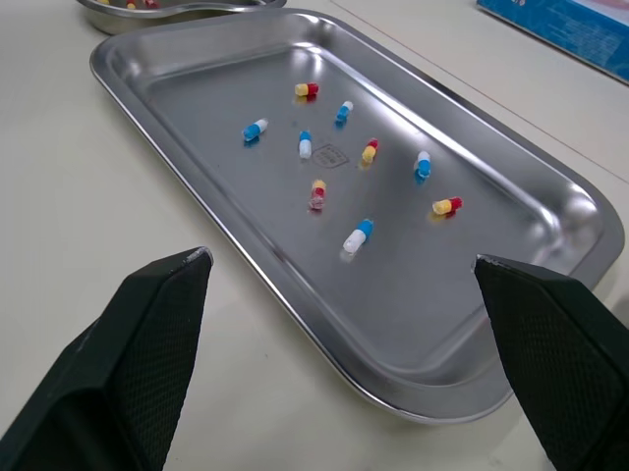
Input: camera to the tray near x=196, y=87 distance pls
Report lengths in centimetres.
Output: 28.4
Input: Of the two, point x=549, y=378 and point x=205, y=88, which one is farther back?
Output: point x=205, y=88
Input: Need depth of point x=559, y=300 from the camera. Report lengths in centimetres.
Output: 7.0
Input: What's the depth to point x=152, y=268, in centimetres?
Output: 7.9
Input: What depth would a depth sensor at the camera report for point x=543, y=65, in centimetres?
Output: 41.5
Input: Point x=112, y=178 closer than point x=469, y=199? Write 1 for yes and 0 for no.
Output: 1
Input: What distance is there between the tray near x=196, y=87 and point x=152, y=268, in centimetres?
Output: 24.2
